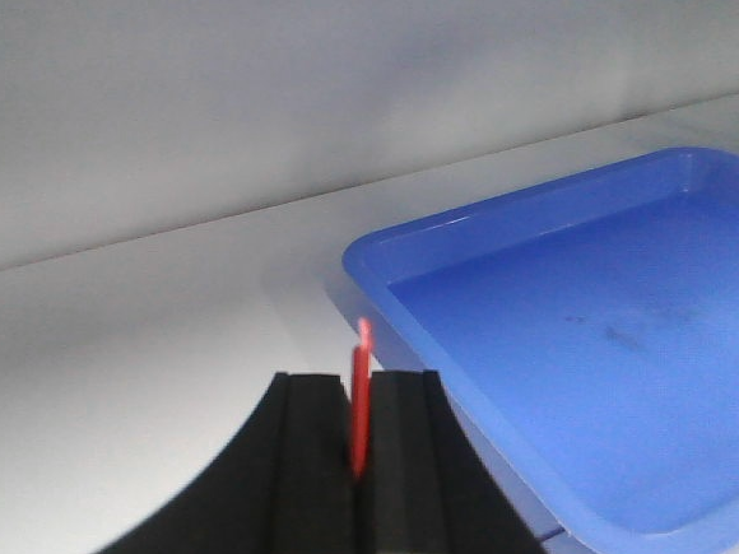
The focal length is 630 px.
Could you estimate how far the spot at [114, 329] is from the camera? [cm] That's 39.9 cm.
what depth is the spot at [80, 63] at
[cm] I'd say 42.7 cm.
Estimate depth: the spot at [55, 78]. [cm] I'd estimate 42.5 cm.
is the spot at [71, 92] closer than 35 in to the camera yep
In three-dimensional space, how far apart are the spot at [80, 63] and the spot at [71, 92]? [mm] Approximately 22 mm.
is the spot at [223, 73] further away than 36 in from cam nope
